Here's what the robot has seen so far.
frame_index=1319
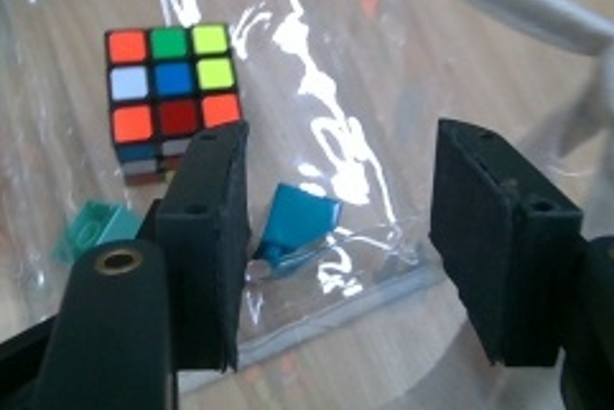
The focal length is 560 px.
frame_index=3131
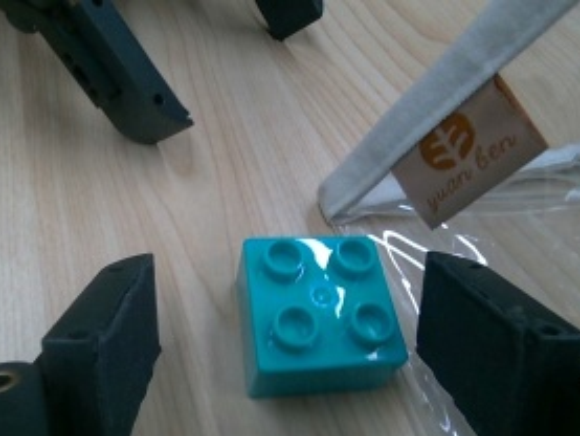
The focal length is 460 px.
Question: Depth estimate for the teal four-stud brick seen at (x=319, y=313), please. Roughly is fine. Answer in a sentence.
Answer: The camera sees the teal four-stud brick seen at (x=319, y=313) at a depth of 10 centimeters.

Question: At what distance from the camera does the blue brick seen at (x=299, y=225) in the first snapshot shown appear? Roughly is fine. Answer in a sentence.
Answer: The blue brick seen at (x=299, y=225) in the first snapshot shown is at a depth of 25 centimeters.

